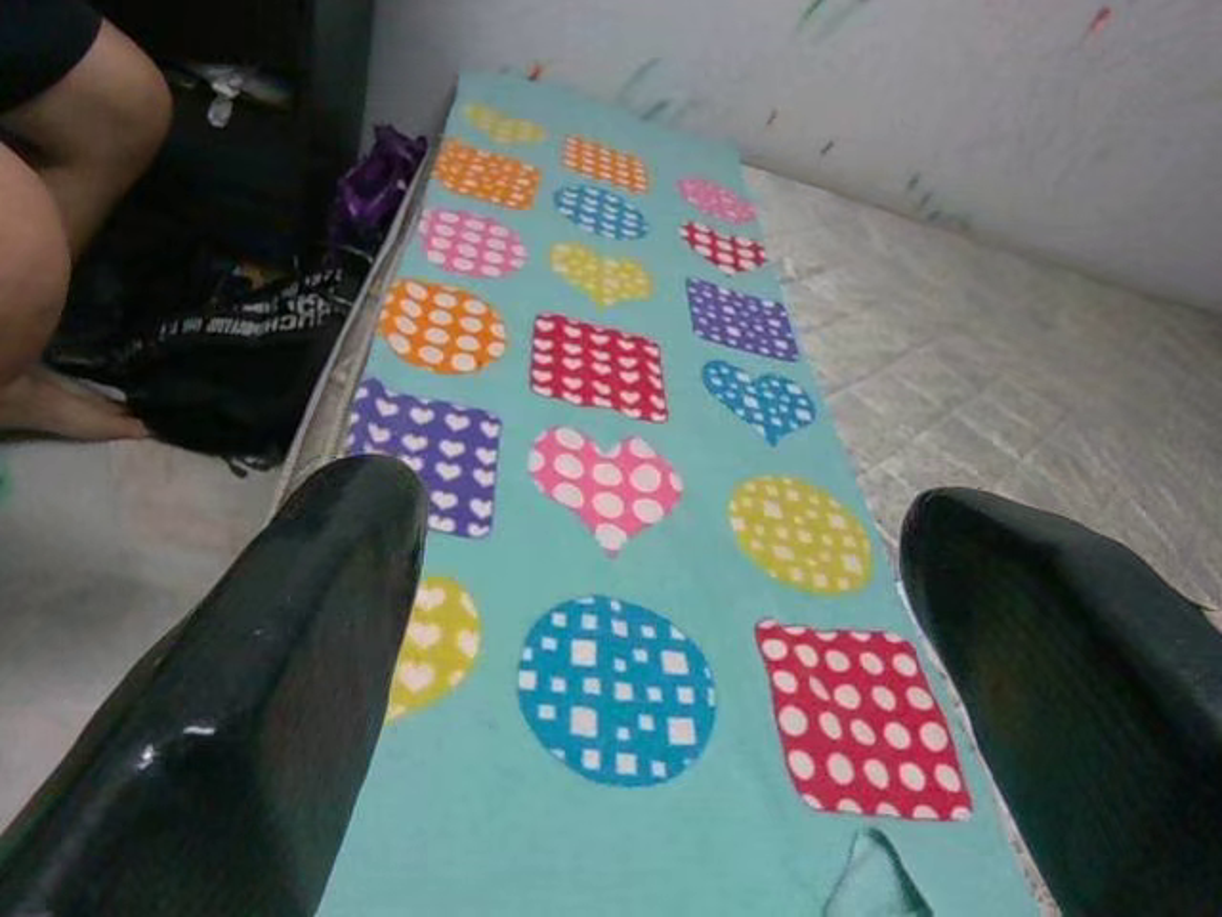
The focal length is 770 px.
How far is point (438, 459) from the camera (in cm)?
59.5
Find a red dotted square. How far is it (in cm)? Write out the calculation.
Location: (867, 746)
Endpoints: (842, 630), (885, 814)
Size in pixels = √((885 − 842)² + (814 − 630)²) = 189 px
Physical size ≈ 13.9 cm
Depth = focal length × physical size / size in pixels = 770 × 13.9 / 189 = 56.6 cm
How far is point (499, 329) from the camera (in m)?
0.744
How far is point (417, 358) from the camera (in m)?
0.673
